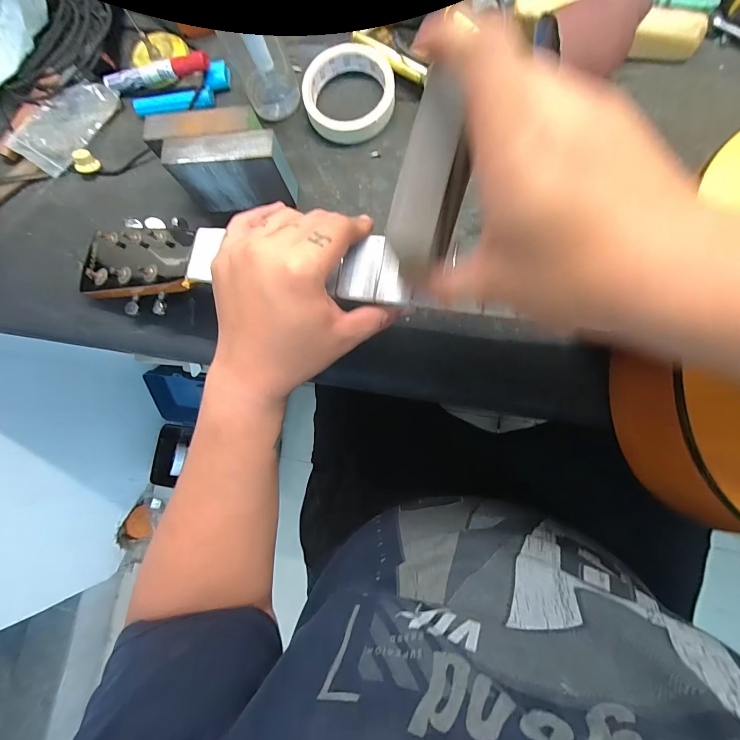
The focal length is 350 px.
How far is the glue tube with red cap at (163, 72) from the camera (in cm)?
37.6
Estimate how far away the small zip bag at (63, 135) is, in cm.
38.7
